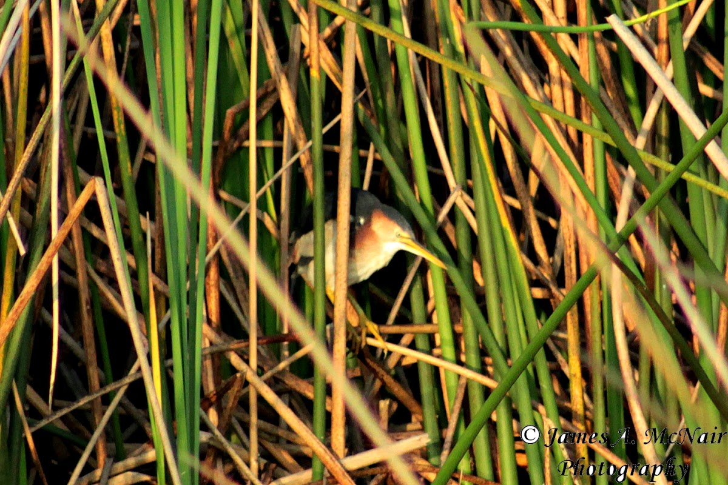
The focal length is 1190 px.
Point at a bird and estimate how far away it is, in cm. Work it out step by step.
Location: (363, 243)
Edge pixels: (290, 259), (412, 231)
Apparent span = √((412 - 290)² + (259 - 231)²) = 125 px
Real span ≈ 10.5 cm
Distance from the camera = focal length × real span / apparent span = 1190 × 10.5 / 125 = 100.0 cm
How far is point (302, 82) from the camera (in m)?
0.951
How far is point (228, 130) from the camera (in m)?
0.940
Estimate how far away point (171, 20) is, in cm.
72.3
